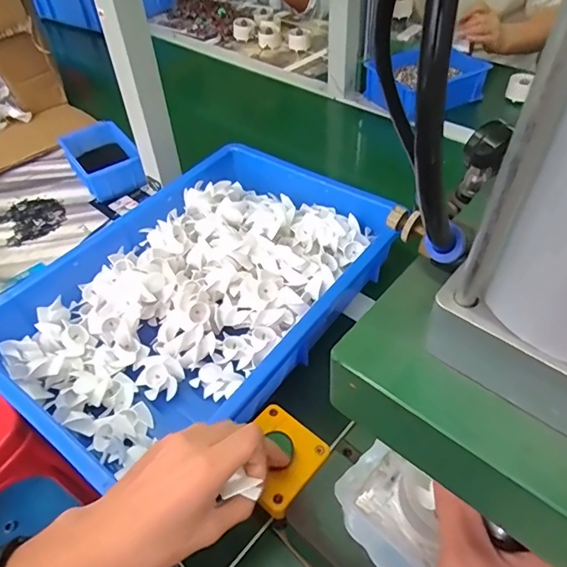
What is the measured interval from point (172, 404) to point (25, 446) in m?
0.509

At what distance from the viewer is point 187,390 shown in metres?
0.488

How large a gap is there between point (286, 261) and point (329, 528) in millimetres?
277

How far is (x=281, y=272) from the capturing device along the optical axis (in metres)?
0.529

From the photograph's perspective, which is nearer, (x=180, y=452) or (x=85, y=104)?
(x=180, y=452)

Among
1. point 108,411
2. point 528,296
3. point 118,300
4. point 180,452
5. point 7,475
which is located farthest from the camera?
point 7,475

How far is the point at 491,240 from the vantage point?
143 mm

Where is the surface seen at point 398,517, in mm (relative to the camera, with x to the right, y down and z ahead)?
(82, 167, 341)

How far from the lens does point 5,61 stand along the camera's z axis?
33.65 inches

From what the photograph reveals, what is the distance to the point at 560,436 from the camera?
0.522 ft

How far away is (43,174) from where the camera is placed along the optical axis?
0.799m

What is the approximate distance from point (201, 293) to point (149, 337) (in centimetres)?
8.1

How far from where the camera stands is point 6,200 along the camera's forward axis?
0.747 m

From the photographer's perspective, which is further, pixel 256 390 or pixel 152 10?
pixel 152 10

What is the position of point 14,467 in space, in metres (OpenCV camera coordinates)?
(-0.459, 0.315, 0.813)

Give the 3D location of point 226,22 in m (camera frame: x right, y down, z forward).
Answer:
(-0.145, -0.661, 1.205)

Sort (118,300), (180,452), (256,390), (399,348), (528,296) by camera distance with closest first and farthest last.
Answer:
(528,296)
(399,348)
(180,452)
(256,390)
(118,300)

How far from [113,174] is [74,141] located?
0.116 m

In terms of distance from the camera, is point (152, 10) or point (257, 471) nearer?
point (257, 471)

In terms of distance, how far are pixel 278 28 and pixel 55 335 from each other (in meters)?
0.979

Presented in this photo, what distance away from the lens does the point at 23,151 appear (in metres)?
0.916

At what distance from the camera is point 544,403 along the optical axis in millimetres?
158

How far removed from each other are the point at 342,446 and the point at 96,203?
1.781 ft
